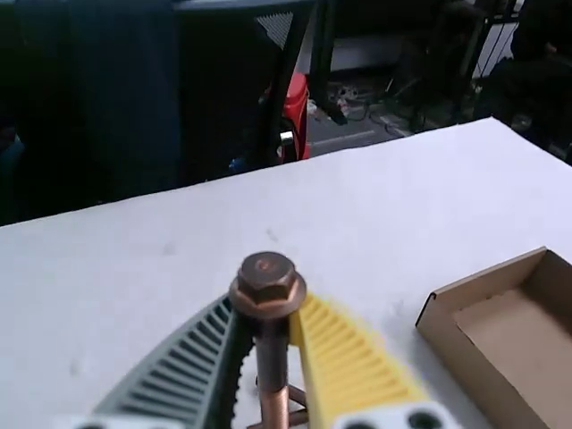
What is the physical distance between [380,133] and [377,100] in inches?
15.11

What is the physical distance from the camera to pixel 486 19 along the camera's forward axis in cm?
183.8

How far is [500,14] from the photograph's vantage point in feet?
5.926

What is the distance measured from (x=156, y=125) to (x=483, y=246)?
45.8 centimetres

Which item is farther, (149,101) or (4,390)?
(149,101)

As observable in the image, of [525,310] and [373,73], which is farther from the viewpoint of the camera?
[373,73]

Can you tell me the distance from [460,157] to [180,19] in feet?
1.497

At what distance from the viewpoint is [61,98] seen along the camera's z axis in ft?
1.781

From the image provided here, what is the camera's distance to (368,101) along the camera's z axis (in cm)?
232.7

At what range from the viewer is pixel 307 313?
0.108m

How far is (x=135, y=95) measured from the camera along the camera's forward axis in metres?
0.537

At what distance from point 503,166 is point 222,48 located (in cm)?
46.6

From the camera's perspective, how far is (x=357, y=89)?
8.004 ft

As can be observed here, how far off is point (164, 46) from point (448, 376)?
50.1 centimetres

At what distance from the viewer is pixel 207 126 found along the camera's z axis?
716 mm

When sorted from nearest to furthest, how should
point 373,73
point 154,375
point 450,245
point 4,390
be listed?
point 154,375
point 4,390
point 450,245
point 373,73

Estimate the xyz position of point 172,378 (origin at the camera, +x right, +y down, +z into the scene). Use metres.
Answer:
(-0.025, 0.035, 0.087)

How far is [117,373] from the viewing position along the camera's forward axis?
0.337 meters

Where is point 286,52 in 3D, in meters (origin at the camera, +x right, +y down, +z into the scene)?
(-0.001, -0.288, 0.709)

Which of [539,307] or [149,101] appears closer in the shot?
[539,307]

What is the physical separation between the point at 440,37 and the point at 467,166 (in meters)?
1.700

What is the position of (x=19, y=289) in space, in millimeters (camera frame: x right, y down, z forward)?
(-267, 72, 403)

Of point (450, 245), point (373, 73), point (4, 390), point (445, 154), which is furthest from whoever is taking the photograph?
point (373, 73)
